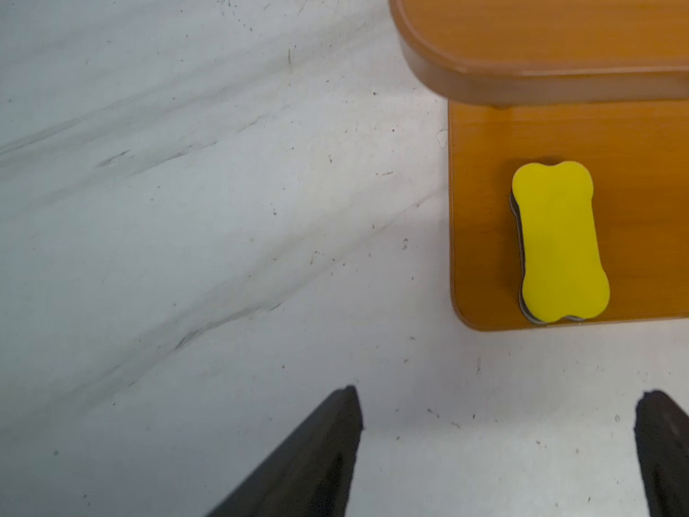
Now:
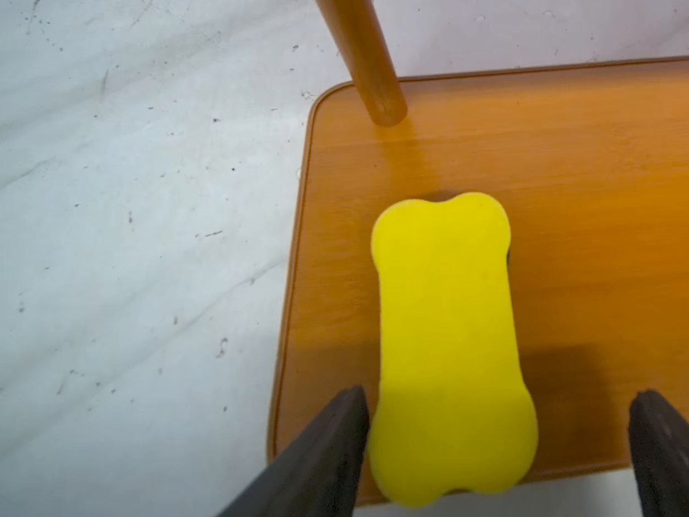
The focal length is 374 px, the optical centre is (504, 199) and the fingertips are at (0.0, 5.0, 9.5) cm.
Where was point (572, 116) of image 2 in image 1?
[626, 110]
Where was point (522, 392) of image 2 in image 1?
[602, 272]
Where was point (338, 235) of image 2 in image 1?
[477, 181]
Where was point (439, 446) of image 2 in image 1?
[559, 295]
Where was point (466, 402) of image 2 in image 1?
[572, 275]
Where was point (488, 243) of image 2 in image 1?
[580, 192]
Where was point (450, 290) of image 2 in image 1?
[561, 217]
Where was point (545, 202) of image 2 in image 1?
[607, 168]
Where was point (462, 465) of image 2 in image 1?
[571, 304]
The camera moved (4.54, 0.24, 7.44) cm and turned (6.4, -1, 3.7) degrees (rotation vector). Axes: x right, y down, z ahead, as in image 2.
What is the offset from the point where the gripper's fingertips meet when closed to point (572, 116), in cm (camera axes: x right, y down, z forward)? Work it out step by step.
In image 1: (626, 110)
Lens distortion: small
With the camera's turn undone = (626, 110) rotated by (-6.4, 1, -3.7) degrees = (626, 145)
Parallax in x = 626 - 572 = 54 px
Pixels from centre = 626 - 504 = 122 px
Depth = (focal length × move right - pixels from centre × move ahead) / parallax = (374 × 4.54 - 122 × 7.44) / 54 = (1697.96 - 907.68) / 54 = 790.28 / 54 = 14.6 cm
Right of the camera ≈ 2.7 cm
Down from the camera ≈ -3.1 cm
From the fingertips = (right, down, depth) - fingertips = (2.7, -3.1, 14.6) - (0.0, 5.0, 9.5) = (2.7, -8.1, 5.1) cm
Between the fingers? no
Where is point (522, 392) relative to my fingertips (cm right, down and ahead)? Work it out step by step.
In image 1: (602, 272)
Lens distortion: small
With the camera's turn undone = (602, 272) rotated by (-6.4, 1, -3.7) degrees = (618, 310)
Parallax in x = 618 - 522 = 96 px
Pixels from centre = 618 - 504 = 114 px
Depth = (focal length × move right - pixels from centre × move ahead) / parallax = (374 × 4.54 - 114 × 7.44) / 96 = (1697.96 - 848.16) / 96 = 849.8 / 96 = 8.9 cm
Right of the camera ≈ 0.4 cm
Down from the camera ≈ 4.3 cm
From the fingertips = (right, down, depth) - fingertips = (0.4, 4.3, 8.9) - (0.0, 5.0, 9.5) = (0.4, -0.7, -0.6) cm
Between the fingers? yes
